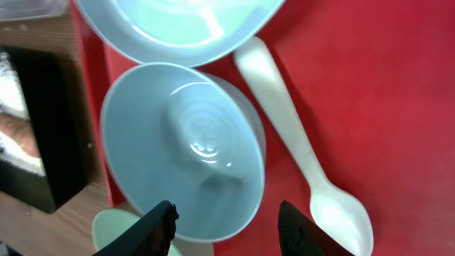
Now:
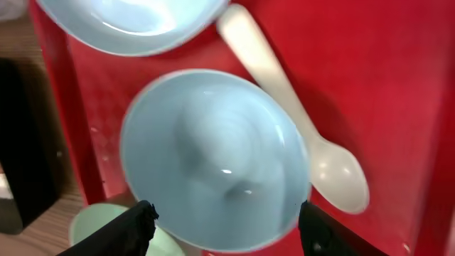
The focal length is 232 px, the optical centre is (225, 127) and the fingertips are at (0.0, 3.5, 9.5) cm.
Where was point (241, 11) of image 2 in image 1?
[259, 45]
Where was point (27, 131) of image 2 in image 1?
[63, 123]
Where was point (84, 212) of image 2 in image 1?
[102, 214]
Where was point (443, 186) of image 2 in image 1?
out of view
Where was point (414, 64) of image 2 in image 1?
out of view
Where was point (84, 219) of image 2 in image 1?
[101, 222]
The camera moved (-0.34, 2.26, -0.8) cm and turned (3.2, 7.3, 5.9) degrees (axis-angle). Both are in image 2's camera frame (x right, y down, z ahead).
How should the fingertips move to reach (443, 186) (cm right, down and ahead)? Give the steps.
Match in image 1: out of view, so can't triangulate
Depth by eye ≈ 14.2 cm
Right of the camera ≈ 13.6 cm
Down from the camera ≈ 3.7 cm
Offset = (right, down, depth) - fingertips = (13.6, 3.7, 14.2) - (0.0, 3.5, 9.5) = (13.6, 0.2, 4.7) cm
Between the fingers? no
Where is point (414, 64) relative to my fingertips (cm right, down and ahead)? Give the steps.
Match in image 1: out of view, so can't triangulate
Depth by eye ≈ 13.3 cm
Right of the camera ≈ 11.0 cm
Down from the camera ≈ -3.7 cm
Offset = (right, down, depth) - fingertips = (11.0, -3.7, 13.3) - (0.0, 3.5, 9.5) = (11.0, -7.2, 3.8) cm
Between the fingers? no
